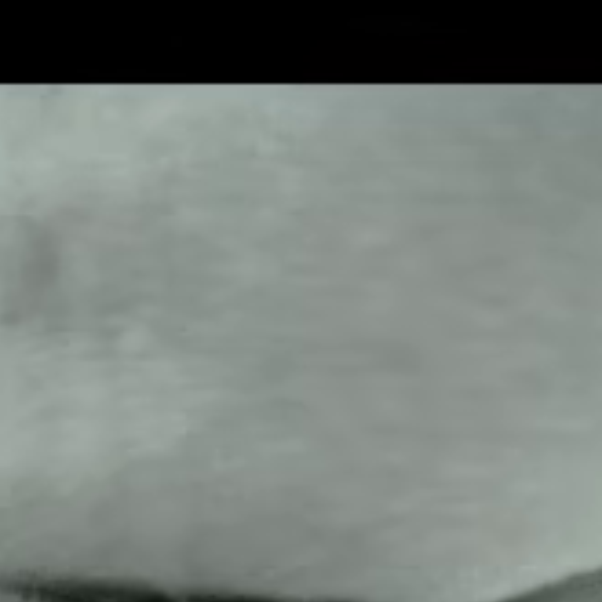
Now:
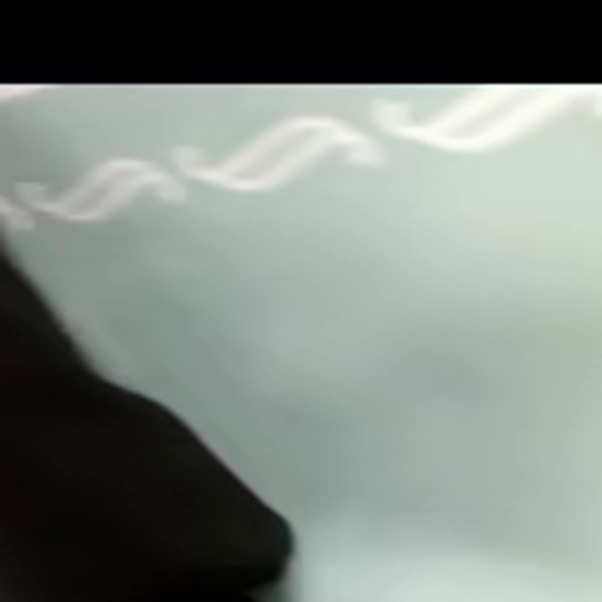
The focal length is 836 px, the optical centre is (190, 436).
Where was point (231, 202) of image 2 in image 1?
out of view
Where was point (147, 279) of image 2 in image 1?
out of view
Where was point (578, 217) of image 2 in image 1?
out of view
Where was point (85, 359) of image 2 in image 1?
out of view
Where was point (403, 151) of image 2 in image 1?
out of view
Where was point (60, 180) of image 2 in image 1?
out of view
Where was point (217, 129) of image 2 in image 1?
out of view
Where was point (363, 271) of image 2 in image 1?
out of view
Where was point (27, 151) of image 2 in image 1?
out of view
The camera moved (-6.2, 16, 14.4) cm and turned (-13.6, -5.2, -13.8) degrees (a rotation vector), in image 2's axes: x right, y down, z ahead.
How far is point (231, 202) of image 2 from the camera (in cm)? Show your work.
Same point in image 1: out of view, so can't triangulate
Depth ≈ 14.0 cm
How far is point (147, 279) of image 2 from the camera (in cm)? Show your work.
Same point in image 1: out of view, so can't triangulate
Depth ≈ 15.4 cm
